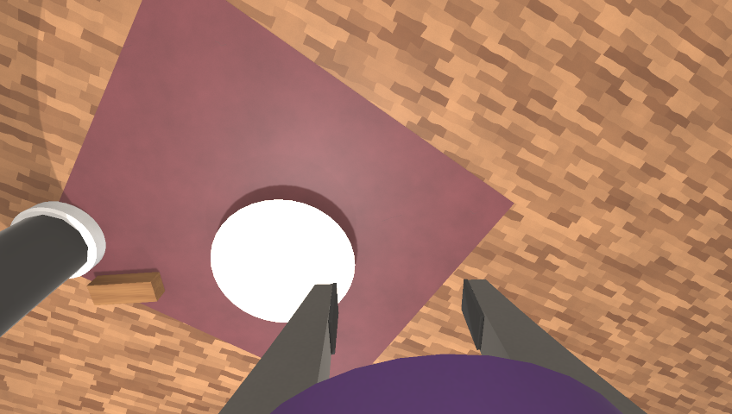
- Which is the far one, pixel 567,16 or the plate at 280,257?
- The plate at 280,257.
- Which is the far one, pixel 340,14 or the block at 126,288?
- The block at 126,288.
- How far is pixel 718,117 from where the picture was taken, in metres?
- 0.410 metres.
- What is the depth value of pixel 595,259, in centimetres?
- 47.5 centimetres.
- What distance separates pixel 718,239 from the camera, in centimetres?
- 47.1 centimetres.
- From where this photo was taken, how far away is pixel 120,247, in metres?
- 0.439 metres.
